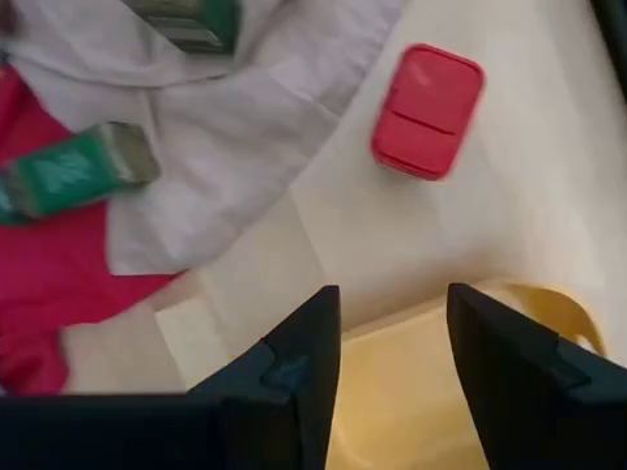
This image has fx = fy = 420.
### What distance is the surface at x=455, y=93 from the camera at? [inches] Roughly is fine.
about 9 in

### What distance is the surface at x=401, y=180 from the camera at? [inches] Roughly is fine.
about 12 in

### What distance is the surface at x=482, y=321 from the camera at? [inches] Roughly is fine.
about 3 in

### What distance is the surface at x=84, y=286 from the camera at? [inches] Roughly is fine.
about 14 in

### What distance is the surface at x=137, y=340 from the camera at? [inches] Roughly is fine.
about 14 in

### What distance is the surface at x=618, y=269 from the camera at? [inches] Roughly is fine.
about 12 in

